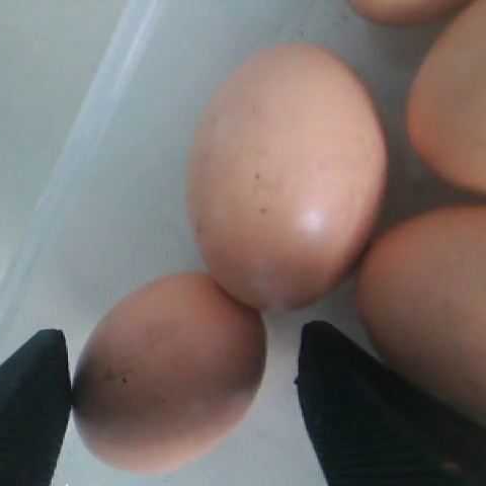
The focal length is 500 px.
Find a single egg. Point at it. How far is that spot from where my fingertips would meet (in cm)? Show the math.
Where the fingertips would meet: pixel (183, 363), depth ≈ 12.0 cm
Single egg: pixel (167, 375), depth ≈ 10.1 cm
Forward = object depth - fingertip depth = 10.1 - 12.0 = -1.9 cm
Right of the fingertips ≈ -0.3 cm
Down from the fingertips ≈ -0.3 cm
Straight-line distance = sqrt(forward^2 + right^2 + down^2) = sqrt((-1.9)^2 + (-0.3)^2 + (-0.3)^2) = 1.9 cm
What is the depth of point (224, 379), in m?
0.103
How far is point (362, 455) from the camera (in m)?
0.085
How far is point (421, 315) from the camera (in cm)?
8.5
